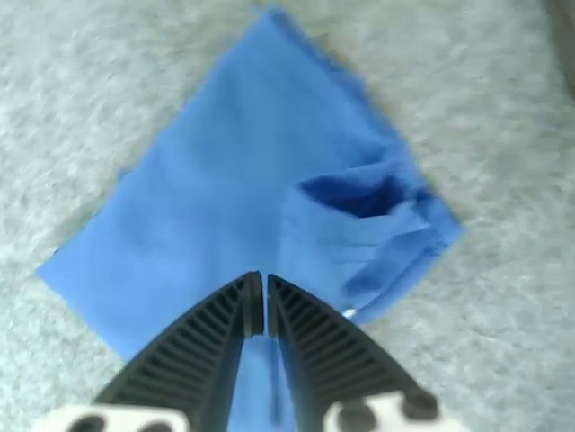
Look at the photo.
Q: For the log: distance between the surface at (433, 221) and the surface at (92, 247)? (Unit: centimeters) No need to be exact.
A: About 18 cm apart.
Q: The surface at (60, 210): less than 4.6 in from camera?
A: No.
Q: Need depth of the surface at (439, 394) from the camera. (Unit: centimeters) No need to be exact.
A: 22 cm from the camera.
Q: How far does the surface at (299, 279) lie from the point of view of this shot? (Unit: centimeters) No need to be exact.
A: I'd say 21 cm.
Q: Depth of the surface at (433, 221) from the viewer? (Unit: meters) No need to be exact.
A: 0.21 m.
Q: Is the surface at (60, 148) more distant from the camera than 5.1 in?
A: Yes.
